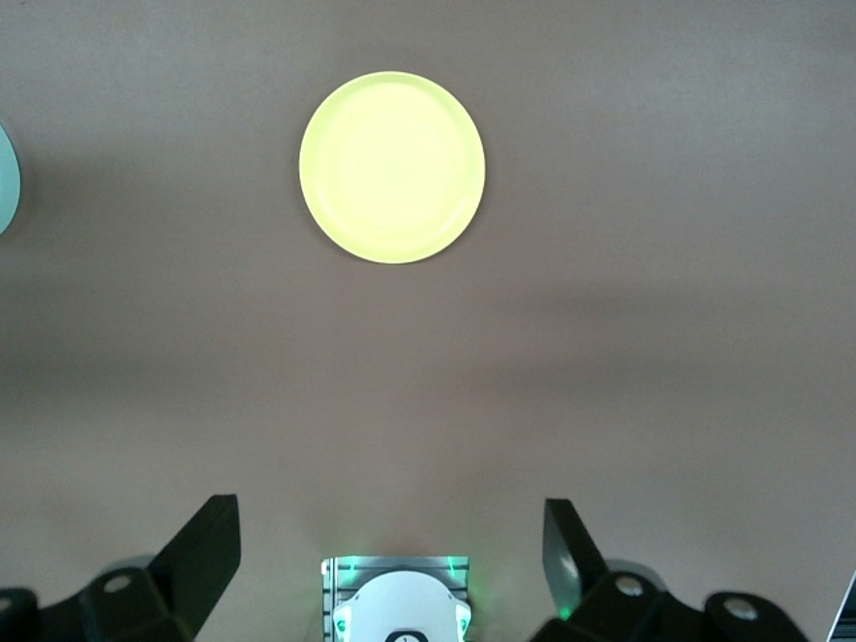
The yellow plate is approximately 18 cm in width.
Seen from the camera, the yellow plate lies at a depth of 52 cm.
